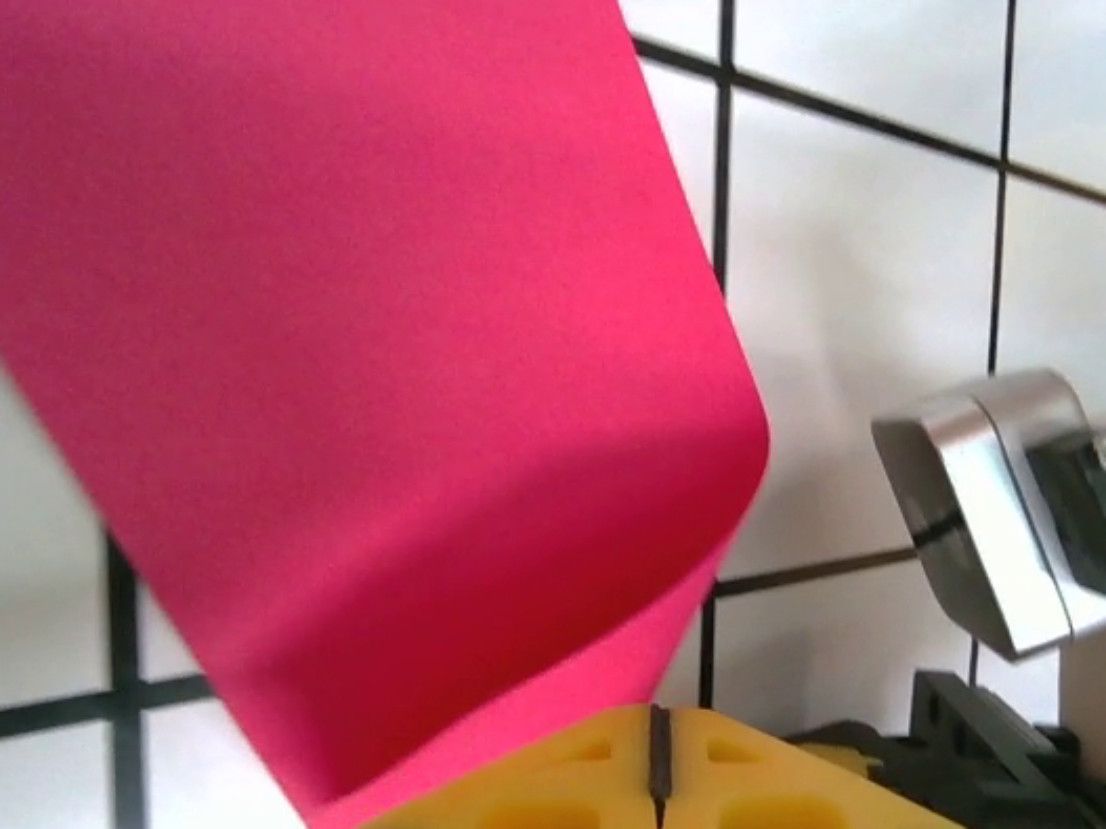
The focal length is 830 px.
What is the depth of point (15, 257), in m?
0.10
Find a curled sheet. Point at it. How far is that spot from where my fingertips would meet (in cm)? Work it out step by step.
Where the fingertips would meet: pixel (661, 750), depth ≈ 9.4 cm
Curled sheet: pixel (383, 336), depth ≈ 12.2 cm
Forward = object depth − fingertip depth = 12.2 − 9.4 = 2.8 cm
Right of the fingertips ≈ -4.0 cm
Down from the fingertips ≈ -5.0 cm
Total distance = √(forward² + right² + down²) = √(2.8² + (-4.0)² + (-5.0)²) = 7.0 cm
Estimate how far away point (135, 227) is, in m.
0.10
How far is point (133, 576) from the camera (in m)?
0.10
